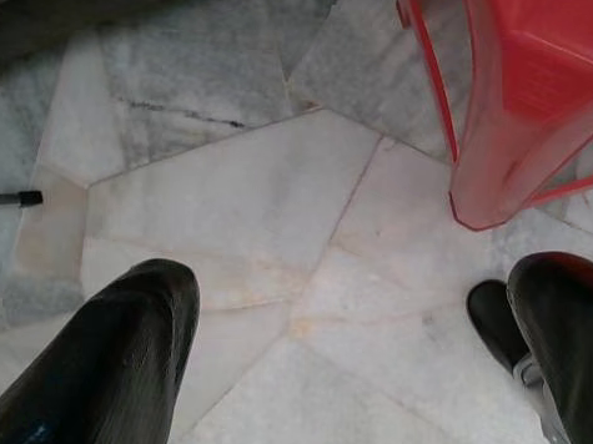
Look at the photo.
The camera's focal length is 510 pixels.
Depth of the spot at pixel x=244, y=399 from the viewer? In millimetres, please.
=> The spot at pixel x=244, y=399 sits about 737mm away.
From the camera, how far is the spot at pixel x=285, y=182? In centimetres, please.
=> Roughly 72.8cm.
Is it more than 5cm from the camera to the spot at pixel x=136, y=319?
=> Yes.
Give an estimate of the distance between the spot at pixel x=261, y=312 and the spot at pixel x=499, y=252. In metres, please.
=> I'd say 0.338m.
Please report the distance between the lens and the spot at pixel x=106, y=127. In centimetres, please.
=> Looks like 82.8cm.
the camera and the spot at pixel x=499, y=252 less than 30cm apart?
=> No.
